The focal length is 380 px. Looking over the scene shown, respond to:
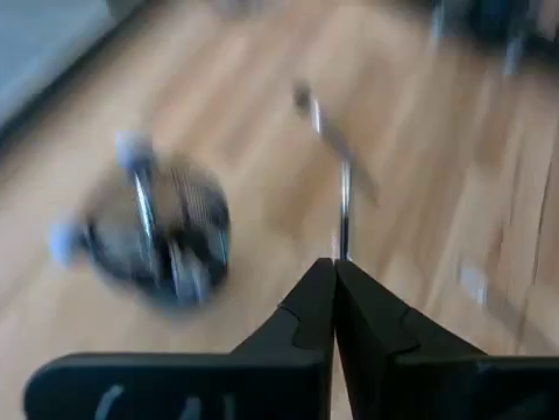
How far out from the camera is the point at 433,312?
0.33 meters

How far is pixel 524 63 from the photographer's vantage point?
474mm

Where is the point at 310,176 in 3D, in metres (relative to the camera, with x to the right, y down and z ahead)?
(0.031, -0.033, 0.376)

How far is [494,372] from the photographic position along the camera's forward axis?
0.03 meters

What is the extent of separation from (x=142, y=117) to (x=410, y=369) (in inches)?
15.18

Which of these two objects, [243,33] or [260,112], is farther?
[243,33]

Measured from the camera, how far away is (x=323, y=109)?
16.22 inches

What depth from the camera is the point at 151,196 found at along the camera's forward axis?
25.8 cm

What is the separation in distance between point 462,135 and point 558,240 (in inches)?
5.88

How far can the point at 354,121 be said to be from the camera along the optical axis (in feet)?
1.34

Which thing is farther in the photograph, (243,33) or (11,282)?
(243,33)

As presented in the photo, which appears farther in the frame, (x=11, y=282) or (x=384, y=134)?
(x=384, y=134)

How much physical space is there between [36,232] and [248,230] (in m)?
0.18

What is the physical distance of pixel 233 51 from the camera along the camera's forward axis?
43.2 cm

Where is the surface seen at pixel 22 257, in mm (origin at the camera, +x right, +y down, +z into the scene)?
(-210, 39, 321)

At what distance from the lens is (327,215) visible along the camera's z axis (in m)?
0.36

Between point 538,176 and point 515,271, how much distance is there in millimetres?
124

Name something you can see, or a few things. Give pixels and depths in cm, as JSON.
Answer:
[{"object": "cup", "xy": [168, 228], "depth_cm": 25.4}]
